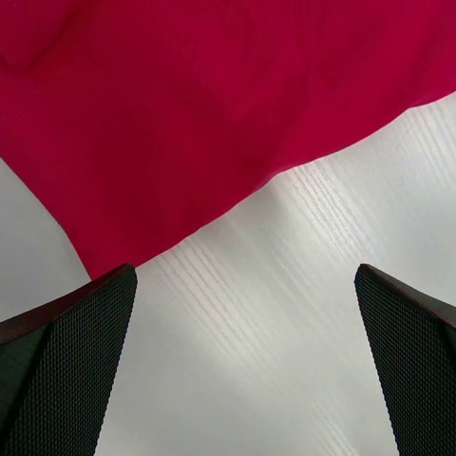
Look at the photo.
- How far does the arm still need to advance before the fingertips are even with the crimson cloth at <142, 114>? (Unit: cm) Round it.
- 9 cm or so.
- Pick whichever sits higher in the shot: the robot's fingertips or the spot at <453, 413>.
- In the shot, the robot's fingertips appear higher than the spot at <453, 413>.
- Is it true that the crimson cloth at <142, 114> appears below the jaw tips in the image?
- No.
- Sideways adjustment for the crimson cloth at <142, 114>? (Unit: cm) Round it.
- 5 cm to the left, approximately.
